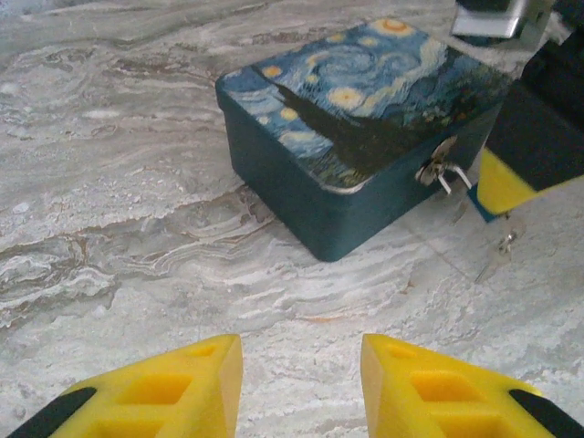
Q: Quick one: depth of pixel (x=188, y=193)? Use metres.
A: around 0.273 m
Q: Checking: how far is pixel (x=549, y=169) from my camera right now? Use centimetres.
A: around 17.2 cm
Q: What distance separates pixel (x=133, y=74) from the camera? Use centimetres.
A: around 37.0 cm
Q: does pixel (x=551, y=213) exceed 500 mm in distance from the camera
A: nope
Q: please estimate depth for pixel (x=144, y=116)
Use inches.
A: around 13.0 in
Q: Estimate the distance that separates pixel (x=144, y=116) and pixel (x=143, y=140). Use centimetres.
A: around 3.5 cm
